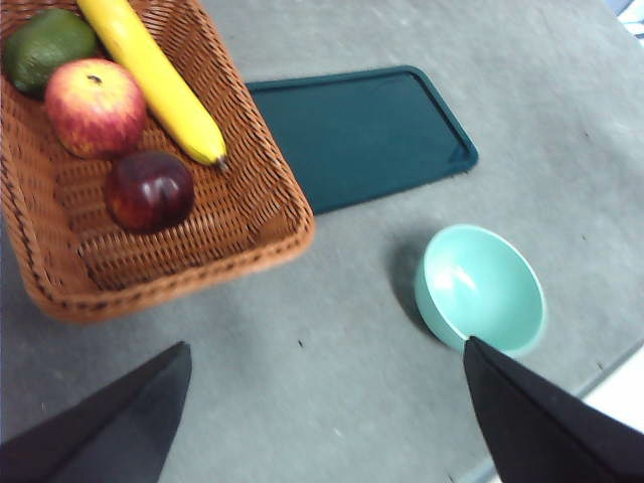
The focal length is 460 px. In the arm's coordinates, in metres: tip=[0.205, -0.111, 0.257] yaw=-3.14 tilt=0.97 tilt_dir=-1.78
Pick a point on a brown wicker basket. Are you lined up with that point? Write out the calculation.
Brown wicker basket: pixel (257, 215)
Spot straight below the gripper: (230, 469)
Gap right in the image ≈ -0.004 m
Gap up in the image ≈ 0.190 m
Image right, in the arm's axes = (cos(yaw), sin(yaw)) = (cos(-3.14), sin(-3.14)) = (-1.000, -0.002)
Image up, in the arm's axes = (-sin(yaw), cos(yaw)) = (0.002, -1.000)
Move = gap right * image right + gap up * image up = -0.004 * (-1.000, -0.002) + 0.190 * (0.002, -1.000) = (0.004, -0.190) m
Goal = tip + move = (0.205, -0.111) + (0.004, -0.190) = (0.209, -0.301) m
Distance to move = sqrt(0.004^2 + (-0.190)^2) = 0.190 m
Lined up (within 0.02 m)? 0.190 >= 0.02, so no
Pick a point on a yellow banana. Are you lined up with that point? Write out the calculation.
Yellow banana: pixel (154, 76)
Spot straight below the gripper: (230, 469)
Gap right in the image ≈ -0.104 m
Gap up in the image ≈ 0.283 m
Image right, in the arm's axes = (cos(yaw), sin(yaw)) = (cos(-3.14), sin(-3.14)) = (-1.000, -0.002)
Image up, in the arm's axes = (-sin(yaw), cos(yaw)) = (0.002, -1.000)
Move = gap right * image right + gap up * image up = -0.104 * (-1.000, -0.002) + 0.283 * (0.002, -1.000) = (0.105, -0.283) m
Goal = tip + move = (0.205, -0.111) + (0.105, -0.283) = (0.310, -0.394) m
Distance to move = sqrt(0.105^2 + (-0.283)^2) = 0.302 m
Lined up (within 0.02 m)? 0.302 >= 0.02, so no
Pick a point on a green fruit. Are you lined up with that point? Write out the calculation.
Green fruit: pixel (45, 45)
Spot straight below the gripper: (230, 469)
Gap right in the image ≈ -0.183 m
Gap up in the image ≈ 0.276 m
Image right, in the arm's axes = (cos(yaw), sin(yaw)) = (cos(-3.14), sin(-3.14)) = (-1.000, -0.002)
Image up, in the arm's axes = (-sin(yaw), cos(yaw)) = (0.002, -1.000)
Move = gap right * image right + gap up * image up = -0.183 * (-1.000, -0.002) + 0.276 * (0.002, -1.000) = (0.184, -0.276) m
Goal = tip + move = (0.205, -0.111) + (0.184, -0.276) = (0.389, -0.387) m
Distance to move = sqrt(0.184^2 + (-0.276)^2) = 0.332 m
Lined up (within 0.02 m)? 0.332 >= 0.02, so no
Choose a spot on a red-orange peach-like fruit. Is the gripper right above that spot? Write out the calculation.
Red-orange peach-like fruit: pixel (96, 106)
Spot straight below the gripper: (230, 469)
Gap right in the image ≈ -0.131 m
Gap up in the image ≈ 0.218 m
Image right, in the arm's axes = (cos(yaw), sin(yaw)) = (cos(-3.14), sin(-3.14)) = (-1.000, -0.002)
Image up, in the arm's axes = (-sin(yaw), cos(yaw)) = (0.002, -1.000)
Move = gap right * image right + gap up * image up = -0.131 * (-1.000, -0.002) + 0.218 * (0.002, -1.000) = (0.131, -0.218) m
Goal = tip + move = (0.205, -0.111) + (0.131, -0.218) = (0.336, -0.329) m
Distance to move = sqrt(0.131^2 + (-0.218)^2) = 0.254 m
Lined up (within 0.02 m)? 0.254 >= 0.02, so no
